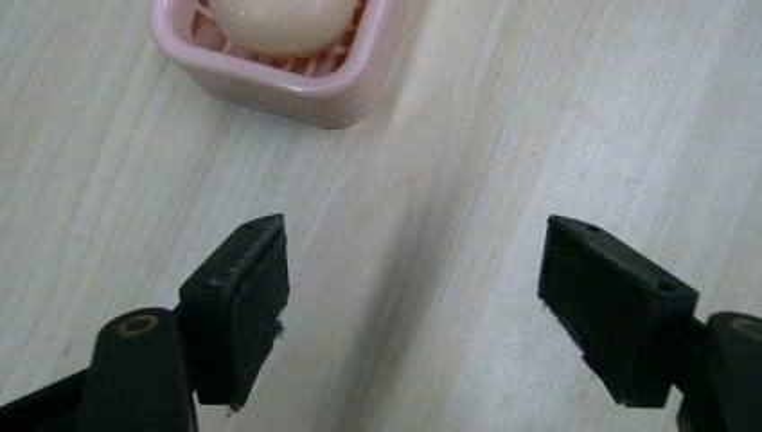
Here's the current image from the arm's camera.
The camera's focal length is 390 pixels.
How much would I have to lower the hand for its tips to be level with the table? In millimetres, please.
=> 49
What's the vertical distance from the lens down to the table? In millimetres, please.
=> 163
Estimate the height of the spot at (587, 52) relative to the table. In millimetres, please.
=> 0
